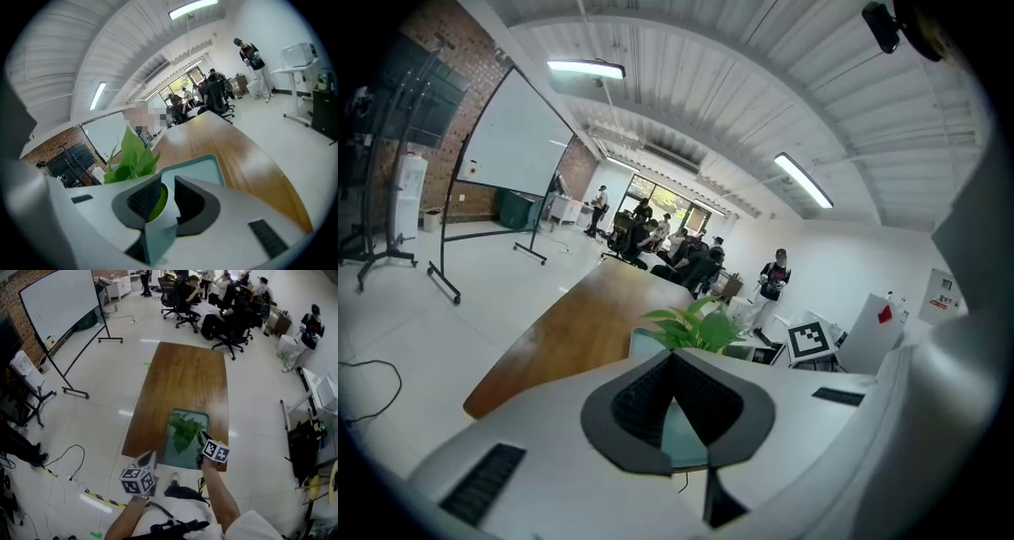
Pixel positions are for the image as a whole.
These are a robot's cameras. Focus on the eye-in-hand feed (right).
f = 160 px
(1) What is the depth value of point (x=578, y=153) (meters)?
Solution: 3.49
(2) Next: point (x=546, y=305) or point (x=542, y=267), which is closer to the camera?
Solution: point (x=546, y=305)
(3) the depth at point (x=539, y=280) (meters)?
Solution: 1.53
